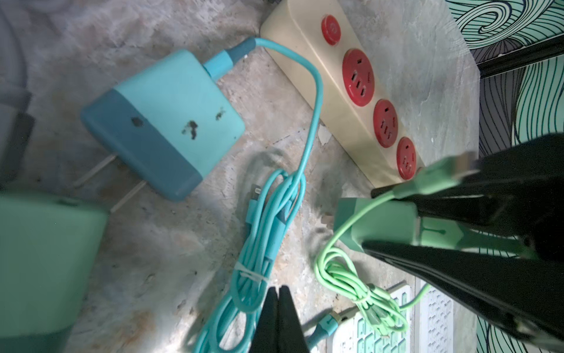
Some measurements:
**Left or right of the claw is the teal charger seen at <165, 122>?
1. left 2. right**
1

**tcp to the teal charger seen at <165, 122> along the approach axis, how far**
11 millimeters

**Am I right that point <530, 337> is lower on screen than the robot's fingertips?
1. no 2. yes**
2

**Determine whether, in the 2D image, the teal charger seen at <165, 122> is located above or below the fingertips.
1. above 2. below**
1

